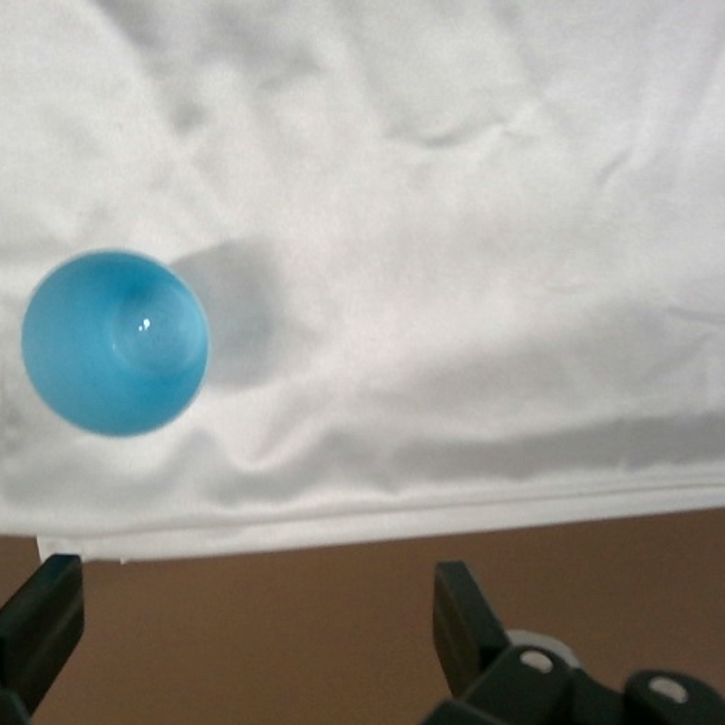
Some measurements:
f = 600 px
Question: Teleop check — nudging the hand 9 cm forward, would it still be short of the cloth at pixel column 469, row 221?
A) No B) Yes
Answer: B

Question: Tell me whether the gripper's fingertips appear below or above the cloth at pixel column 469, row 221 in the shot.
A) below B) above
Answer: A

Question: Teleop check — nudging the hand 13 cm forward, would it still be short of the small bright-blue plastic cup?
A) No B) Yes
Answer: A

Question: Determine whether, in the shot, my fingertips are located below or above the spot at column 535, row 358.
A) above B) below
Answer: B

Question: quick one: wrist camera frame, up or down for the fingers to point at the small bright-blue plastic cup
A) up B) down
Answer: A

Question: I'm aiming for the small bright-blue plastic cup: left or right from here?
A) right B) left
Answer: B

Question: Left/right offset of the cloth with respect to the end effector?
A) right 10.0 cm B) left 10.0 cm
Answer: A

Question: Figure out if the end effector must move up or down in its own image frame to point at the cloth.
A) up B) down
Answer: A

